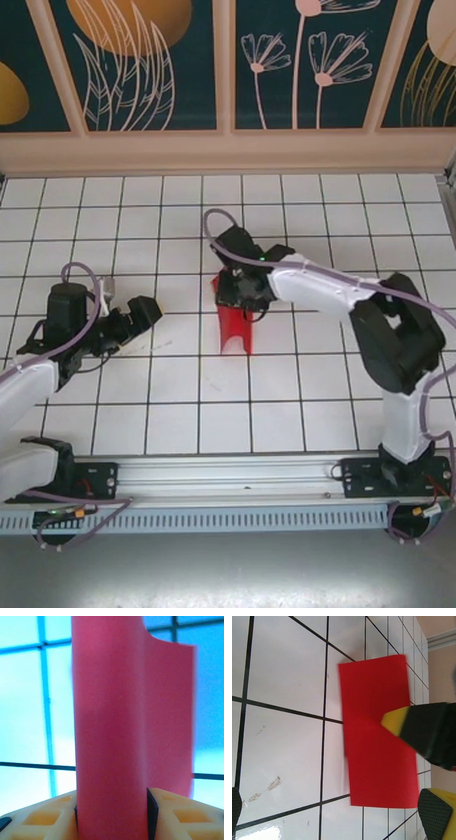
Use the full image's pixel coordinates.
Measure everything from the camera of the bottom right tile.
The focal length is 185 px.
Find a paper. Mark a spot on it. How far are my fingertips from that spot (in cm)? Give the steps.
Where the fingertips would meet: pixel (329, 796), depth: about 9.4 cm
Paper: pixel (377, 761), depth: about 24.3 cm
Forward = object depth - fingertip depth = 24.3 - 9.4 = 14.9 cm
Right of the fingertips: about 6.5 cm
Down from the fingertips: about 0.8 cm
Distance = sqrt(forward^2 + right^2 + down^2) = sqrt(14.9^2 + 6.5^2 + 0.8^2) = 16.3 cm
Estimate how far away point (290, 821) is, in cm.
18.0
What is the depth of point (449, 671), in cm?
72.5
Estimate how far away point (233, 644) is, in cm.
14.5
